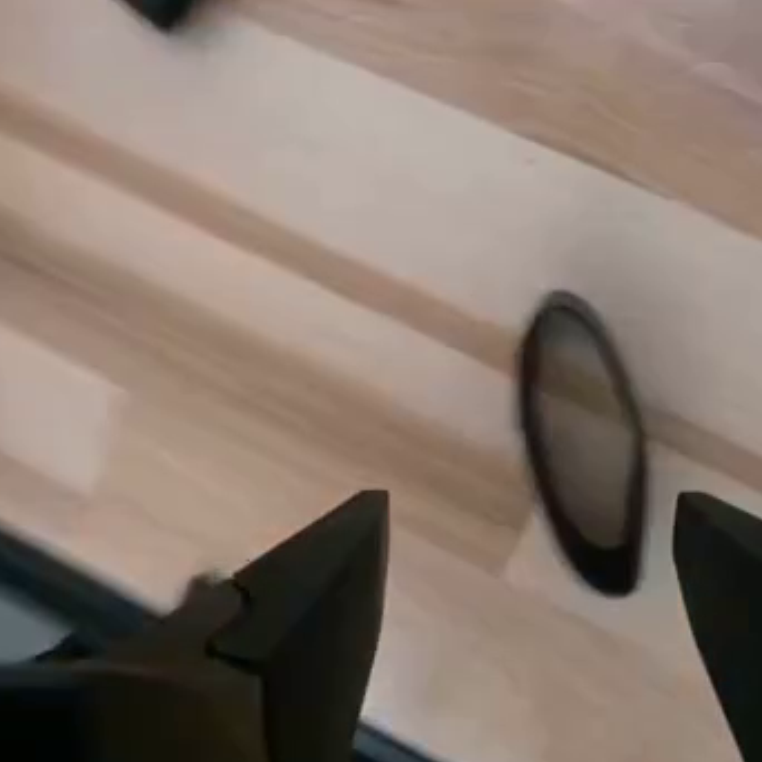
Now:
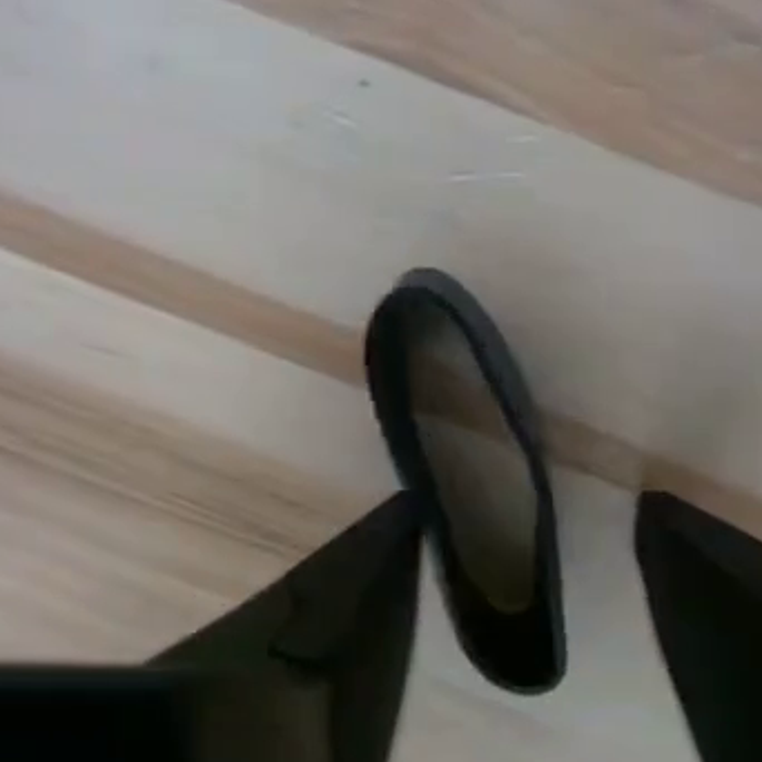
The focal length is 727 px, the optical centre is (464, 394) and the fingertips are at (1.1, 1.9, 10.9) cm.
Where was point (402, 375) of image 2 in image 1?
[534, 365]
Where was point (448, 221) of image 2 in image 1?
[581, 259]
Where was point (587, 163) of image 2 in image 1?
[688, 224]
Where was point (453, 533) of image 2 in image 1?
[559, 489]
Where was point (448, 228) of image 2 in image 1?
[581, 263]
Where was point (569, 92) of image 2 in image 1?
[678, 174]
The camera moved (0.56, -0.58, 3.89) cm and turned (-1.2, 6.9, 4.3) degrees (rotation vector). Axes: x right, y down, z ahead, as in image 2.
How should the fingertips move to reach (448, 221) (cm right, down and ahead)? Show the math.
In image 1: (581, 259)
Lens distortion: small
With the camera's turn undone = (581, 259) rotated by (1.2, -6.9, -4.3) degrees = (482, 240)
Parallax in x = 482 - 448 = 34 px
Pixels from centre = 482 - 464 = 18 px
Depth = (focal length · move right - pixels from centre · move ahead) / parallax = (727 · 0.56 - 18 · 3.89) / 34 = (407.12 - 70.02) / 34 = 337.1 / 34 = 9.9 cm
Right of the camera = (x - centre x) · depth / focal length = (448 - 464) · 9.9 / 727 = -0.2 cm
Down from the camera = (y - centre y) · depth / focal length = (221 - 394) · 9.9 / 727 = -2.4 cm
Offset = (right, down, depth) - fingertips = (-0.2, -2.4, 9.9) - (1.1, 1.9, 10.9) = (-1.3, -4.3, -1.0) cm
Would the fingertips close on that exact spot? no
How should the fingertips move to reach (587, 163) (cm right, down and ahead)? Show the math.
In image 1: (688, 224)
Lens distortion: small
With the camera's turn undone = (688, 224) rotated by (1.2, -6.9, -4.3) degrees = (583, 200)
Parallax in y = 200 - 163 = 37 px
Pixels from centre = 200 - 394 = -194 px
Depth = (focal length · move down - pixels from centre · move ahead) / parallax = (727 · (-0.58) - (-194) · 3.89) / 37 = (-421.66 - (-754.66)) / 37 = 333 / 37 = 9.0 cm
Right of the camera = (x - centre x) · depth / focal length = (587 - 464) · 9.0 / 727 = 1.5 cm
Down from the camera = (y - centre y) · depth / focal length = (163 - 394) · 9.0 / 727 = -2.9 cm
Offset = (right, down, depth) - fingertips = (1.5, -2.9, 9.0) - (1.1, 1.9, 10.9) = (0.4, -4.8, -1.9) cm
Would the fingertips close on that exact spot? no
